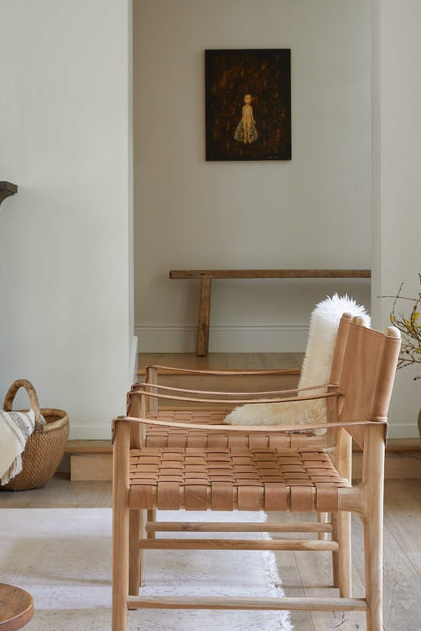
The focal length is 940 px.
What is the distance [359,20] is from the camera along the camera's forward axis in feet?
20.9

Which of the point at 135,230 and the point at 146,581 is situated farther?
the point at 135,230

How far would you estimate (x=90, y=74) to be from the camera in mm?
4298

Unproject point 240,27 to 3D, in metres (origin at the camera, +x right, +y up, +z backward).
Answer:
(0.21, 1.98, -6.35)

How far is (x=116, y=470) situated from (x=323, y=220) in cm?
450

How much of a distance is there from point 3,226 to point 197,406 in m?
1.36

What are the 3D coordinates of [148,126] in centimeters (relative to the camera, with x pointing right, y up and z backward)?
(-43, 130, -641)

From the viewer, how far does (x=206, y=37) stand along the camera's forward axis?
6.35 metres

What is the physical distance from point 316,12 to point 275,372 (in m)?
3.95

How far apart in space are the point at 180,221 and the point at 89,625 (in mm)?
4194

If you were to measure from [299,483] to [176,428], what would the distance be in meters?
0.40

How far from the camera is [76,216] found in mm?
4352

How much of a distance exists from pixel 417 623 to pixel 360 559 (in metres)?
0.50

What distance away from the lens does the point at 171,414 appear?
10.2 feet

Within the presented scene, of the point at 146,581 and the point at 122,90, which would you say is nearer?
the point at 146,581

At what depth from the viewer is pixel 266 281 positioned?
6.53 m

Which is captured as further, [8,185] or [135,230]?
[135,230]

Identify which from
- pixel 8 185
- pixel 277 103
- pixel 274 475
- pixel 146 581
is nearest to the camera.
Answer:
pixel 274 475

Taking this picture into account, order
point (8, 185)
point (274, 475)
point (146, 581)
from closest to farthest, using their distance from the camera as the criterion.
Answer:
point (274, 475) → point (146, 581) → point (8, 185)

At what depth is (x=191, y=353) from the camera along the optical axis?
21.1ft

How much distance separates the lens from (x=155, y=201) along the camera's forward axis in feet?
21.2

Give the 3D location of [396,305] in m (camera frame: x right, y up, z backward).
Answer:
(0.86, 0.05, -4.36)

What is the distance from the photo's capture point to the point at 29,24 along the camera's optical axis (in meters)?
4.27
